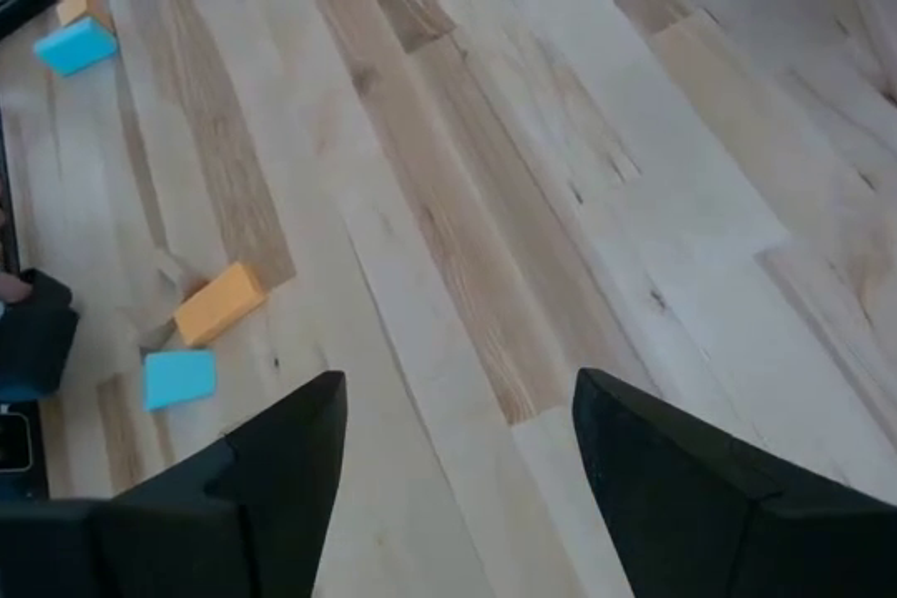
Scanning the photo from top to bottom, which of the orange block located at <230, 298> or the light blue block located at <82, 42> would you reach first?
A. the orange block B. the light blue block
B. the light blue block
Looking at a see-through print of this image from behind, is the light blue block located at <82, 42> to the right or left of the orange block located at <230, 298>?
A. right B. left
A. right
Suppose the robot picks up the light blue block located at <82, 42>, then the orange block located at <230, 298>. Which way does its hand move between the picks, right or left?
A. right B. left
A. right
